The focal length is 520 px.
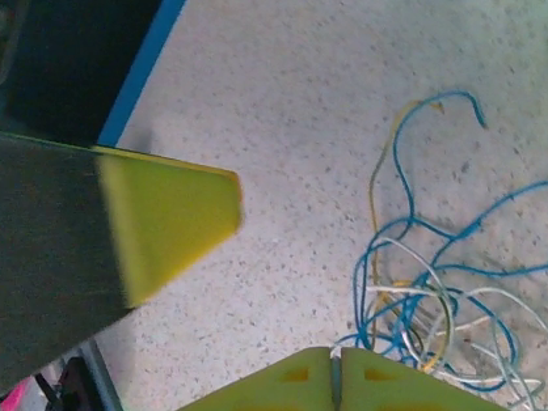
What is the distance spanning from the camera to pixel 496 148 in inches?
9.35

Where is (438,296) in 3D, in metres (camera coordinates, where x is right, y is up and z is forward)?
(0.079, -0.044, 0.240)

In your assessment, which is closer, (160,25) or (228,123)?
(228,123)

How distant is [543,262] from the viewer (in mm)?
209

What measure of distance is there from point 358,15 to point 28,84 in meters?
0.405

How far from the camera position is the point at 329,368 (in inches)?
3.22

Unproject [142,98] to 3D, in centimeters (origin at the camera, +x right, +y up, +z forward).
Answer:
(-13.7, 11.3, 55.2)

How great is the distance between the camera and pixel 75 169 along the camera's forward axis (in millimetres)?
113

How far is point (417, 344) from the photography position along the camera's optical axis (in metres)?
0.245

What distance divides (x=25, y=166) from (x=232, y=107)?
0.316m

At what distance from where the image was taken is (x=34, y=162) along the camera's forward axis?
11.2cm

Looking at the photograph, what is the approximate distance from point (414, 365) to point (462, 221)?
7.3 centimetres

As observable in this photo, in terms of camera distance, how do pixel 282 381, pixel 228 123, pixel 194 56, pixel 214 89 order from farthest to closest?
pixel 194 56
pixel 214 89
pixel 228 123
pixel 282 381

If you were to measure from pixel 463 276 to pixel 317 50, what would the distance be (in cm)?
19.6

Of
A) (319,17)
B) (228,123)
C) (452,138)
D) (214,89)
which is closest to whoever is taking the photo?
(452,138)

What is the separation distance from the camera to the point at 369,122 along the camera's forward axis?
304mm

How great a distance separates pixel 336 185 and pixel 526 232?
4.81 inches

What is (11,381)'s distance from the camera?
11.5 cm

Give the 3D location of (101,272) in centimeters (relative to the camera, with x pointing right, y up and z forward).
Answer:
(-3.7, -1.4, 11.5)

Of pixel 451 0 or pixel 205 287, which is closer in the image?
pixel 451 0

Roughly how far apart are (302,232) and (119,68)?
39.7cm

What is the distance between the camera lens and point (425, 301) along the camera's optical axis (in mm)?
248

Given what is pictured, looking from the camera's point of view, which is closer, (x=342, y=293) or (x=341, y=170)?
(x=342, y=293)
